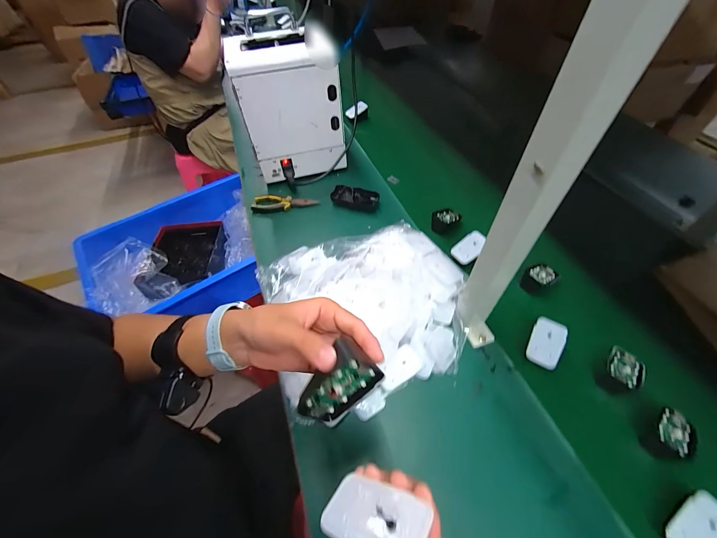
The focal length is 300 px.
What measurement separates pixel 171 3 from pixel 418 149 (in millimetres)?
1075

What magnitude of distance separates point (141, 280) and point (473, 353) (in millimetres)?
806

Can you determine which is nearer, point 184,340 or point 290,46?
point 184,340

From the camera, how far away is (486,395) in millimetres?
443

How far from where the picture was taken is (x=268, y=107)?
63.8cm

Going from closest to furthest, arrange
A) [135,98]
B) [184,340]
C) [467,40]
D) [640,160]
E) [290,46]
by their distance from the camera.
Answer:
1. [184,340]
2. [290,46]
3. [640,160]
4. [467,40]
5. [135,98]

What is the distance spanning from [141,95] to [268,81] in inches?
63.95

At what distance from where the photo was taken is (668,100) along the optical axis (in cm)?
118.2

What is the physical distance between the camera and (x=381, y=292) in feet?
1.61

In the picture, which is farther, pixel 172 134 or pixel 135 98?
pixel 135 98

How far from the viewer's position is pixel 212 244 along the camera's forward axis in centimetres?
93.1

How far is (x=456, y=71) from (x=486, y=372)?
1247 mm

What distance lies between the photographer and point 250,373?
3.684 ft

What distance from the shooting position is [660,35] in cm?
20.1

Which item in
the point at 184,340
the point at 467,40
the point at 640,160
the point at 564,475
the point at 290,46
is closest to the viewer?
the point at 184,340

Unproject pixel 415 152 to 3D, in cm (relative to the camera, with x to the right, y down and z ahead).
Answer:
(19.8, -40.3, 104.6)

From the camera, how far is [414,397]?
17.69 inches

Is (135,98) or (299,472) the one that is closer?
(299,472)

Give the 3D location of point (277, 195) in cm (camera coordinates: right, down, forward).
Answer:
(-19.6, -17.8, 73.1)

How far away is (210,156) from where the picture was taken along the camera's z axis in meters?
1.34

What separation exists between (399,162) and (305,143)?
42.1 centimetres

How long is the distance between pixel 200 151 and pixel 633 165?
5.153 feet

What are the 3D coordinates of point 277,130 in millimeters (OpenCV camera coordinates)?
(-182, -311, 678)
